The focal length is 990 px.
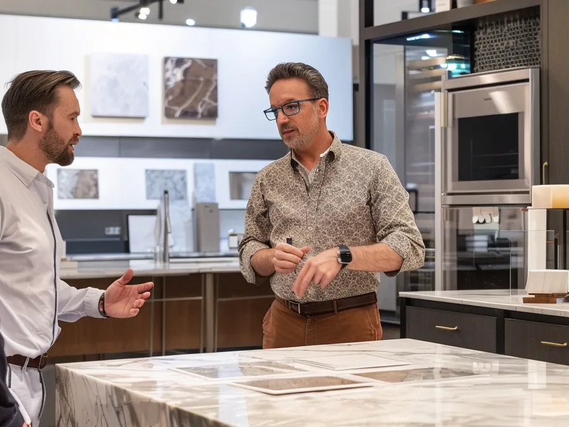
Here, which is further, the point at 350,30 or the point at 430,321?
the point at 350,30

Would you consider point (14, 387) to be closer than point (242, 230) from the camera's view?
Yes

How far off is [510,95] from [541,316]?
1.68 m

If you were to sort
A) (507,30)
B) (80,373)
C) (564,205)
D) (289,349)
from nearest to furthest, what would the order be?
(80,373), (289,349), (564,205), (507,30)

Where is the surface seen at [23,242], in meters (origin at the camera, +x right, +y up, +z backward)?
(-0.57, -0.06, -2.18)

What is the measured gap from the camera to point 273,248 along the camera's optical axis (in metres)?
2.98

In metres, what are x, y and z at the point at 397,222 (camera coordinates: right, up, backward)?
(0.33, -0.03, -2.91)

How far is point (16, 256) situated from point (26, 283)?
0.06 m

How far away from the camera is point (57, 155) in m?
2.48

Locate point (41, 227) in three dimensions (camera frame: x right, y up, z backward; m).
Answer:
(-0.55, -0.03, -2.27)

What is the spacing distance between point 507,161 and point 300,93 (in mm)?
2318

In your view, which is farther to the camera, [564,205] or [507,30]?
[507,30]

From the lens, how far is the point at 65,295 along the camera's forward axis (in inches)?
98.2

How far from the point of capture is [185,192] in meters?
7.01

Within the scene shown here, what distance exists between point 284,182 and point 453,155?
7.77ft

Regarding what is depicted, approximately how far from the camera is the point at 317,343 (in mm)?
2944

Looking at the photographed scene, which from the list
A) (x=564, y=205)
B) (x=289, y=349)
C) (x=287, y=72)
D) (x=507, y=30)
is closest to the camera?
(x=289, y=349)

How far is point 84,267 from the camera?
5.80 m

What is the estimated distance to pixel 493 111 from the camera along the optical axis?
16.4 ft

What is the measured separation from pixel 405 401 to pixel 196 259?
4966 millimetres

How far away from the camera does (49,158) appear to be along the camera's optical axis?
247 centimetres

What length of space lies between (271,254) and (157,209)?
12.3 ft

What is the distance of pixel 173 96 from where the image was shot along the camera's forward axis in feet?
22.5
